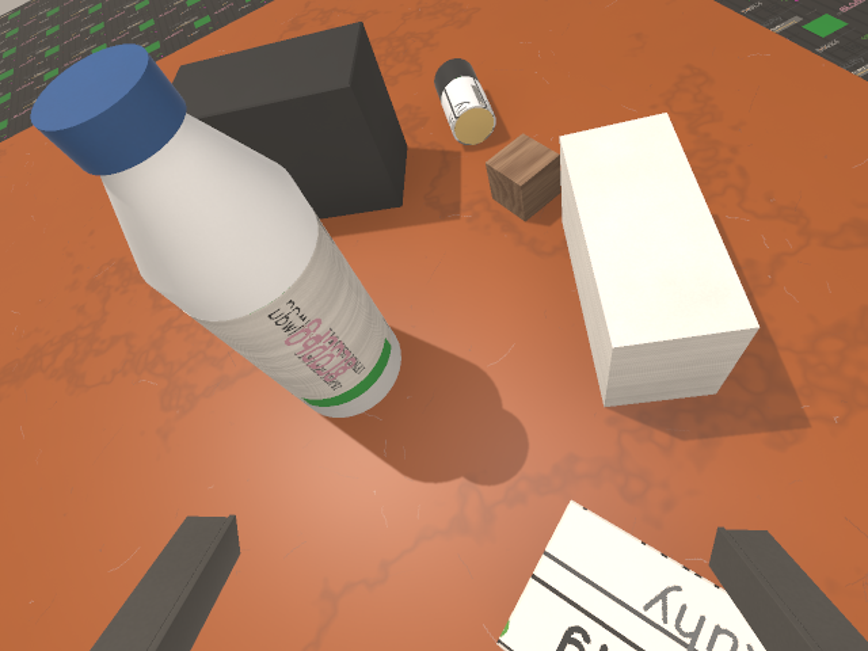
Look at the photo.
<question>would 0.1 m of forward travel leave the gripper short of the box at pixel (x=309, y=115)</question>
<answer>Yes.</answer>
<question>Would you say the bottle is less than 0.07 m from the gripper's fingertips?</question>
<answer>No.</answer>
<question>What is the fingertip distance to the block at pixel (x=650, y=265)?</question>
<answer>0.109 m.</answer>
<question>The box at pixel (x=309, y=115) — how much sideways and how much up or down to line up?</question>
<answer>Left: 0.070 m, up: 0.104 m.</answer>
